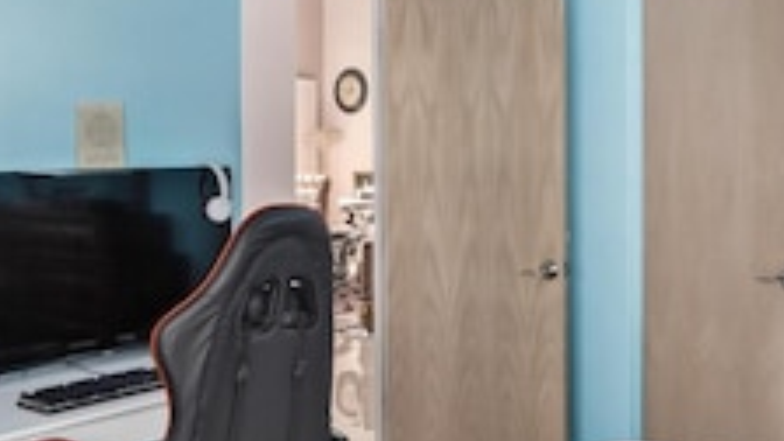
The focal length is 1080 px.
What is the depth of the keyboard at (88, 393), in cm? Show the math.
Endpoints: (19, 406), (159, 374)
Physical size: about 36.0 cm
Size in the image = sqrt((159 - 19)^2 + (406 - 374)^2) = 144 px
Distance = focal length * physical size / size in the image = 1080 * 36.0 / 144 = 270.0 cm
